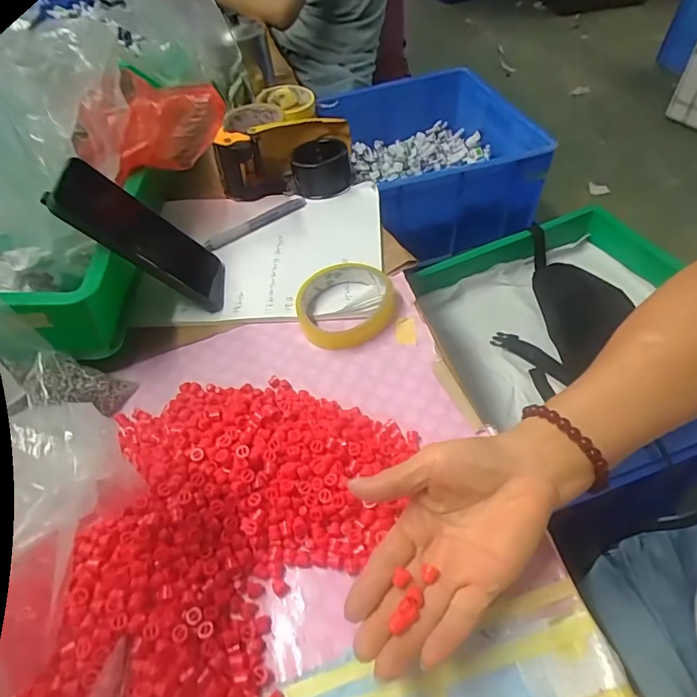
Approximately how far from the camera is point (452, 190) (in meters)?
0.932

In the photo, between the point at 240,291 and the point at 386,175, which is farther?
the point at 386,175

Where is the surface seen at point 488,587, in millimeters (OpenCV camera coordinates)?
(75, 128, 254)

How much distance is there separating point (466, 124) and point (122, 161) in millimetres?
981

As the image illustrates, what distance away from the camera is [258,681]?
27.8 centimetres

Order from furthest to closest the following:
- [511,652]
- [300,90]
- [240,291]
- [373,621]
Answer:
[300,90]
[240,291]
[511,652]
[373,621]

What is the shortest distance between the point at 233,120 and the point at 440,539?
645mm

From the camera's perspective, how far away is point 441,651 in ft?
0.784

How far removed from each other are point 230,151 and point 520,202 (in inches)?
27.29

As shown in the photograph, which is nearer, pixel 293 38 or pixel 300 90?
pixel 300 90

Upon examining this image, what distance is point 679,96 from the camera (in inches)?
85.04

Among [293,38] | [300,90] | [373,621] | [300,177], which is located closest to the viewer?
[373,621]

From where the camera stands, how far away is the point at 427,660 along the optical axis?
0.237 metres

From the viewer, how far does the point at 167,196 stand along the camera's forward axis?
2.111 feet

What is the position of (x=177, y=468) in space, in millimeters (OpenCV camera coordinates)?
(-121, 85, 337)

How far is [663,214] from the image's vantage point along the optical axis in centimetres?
177.3

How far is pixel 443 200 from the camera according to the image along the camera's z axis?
3.120ft

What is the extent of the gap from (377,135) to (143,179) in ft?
2.706

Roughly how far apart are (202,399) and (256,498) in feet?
0.400

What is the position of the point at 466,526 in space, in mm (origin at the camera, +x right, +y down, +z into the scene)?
(69, 105, 280)

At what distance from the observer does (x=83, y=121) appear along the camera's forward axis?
0.547 meters

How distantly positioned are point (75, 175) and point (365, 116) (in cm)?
96.7

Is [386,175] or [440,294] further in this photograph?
[386,175]
